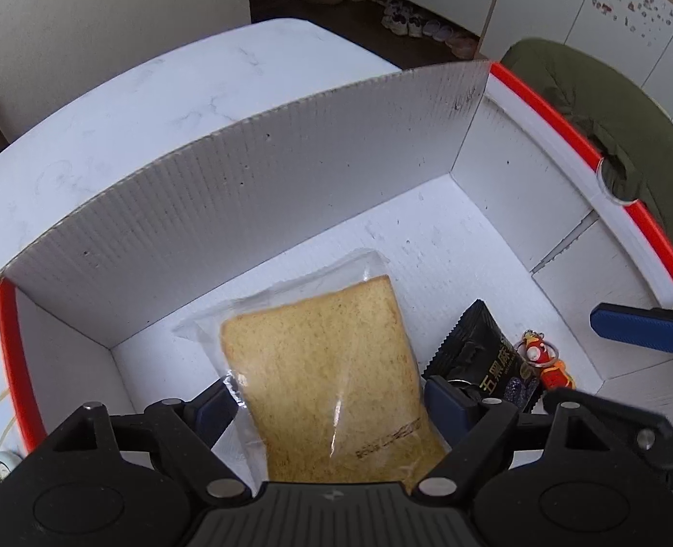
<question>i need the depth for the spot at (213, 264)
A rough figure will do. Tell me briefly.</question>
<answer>The spot at (213, 264) sits 19 centimetres from the camera.</answer>
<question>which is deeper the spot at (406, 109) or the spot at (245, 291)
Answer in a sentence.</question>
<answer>Seen from the camera, of the spot at (406, 109) and the spot at (245, 291) the further one is the spot at (245, 291).</answer>
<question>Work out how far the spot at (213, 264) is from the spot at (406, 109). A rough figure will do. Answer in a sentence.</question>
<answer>The direct distance between the spot at (213, 264) and the spot at (406, 109) works out to 13 centimetres.</answer>
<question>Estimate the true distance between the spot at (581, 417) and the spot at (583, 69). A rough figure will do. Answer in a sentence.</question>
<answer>distance from the spot at (581, 417) to the spot at (583, 69) is roughly 54 centimetres</answer>
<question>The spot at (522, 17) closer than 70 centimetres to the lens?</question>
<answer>no</answer>
